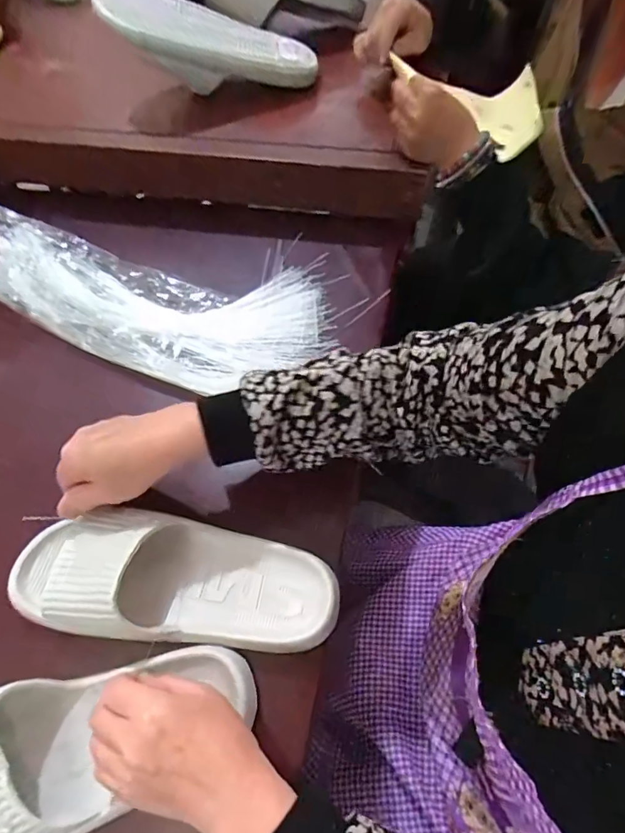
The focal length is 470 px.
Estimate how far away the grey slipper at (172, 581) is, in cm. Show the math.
Opposite edges: (13, 565), (339, 598)
Actual span across the line of sight ≈ 27.1 cm
Span in the image = √((339 − 13)² + (598 − 565)²) = 328 px
Distance = focal length × actual span ÷ span in the image = 470 × 27.1 ÷ 328 = 38.8 cm
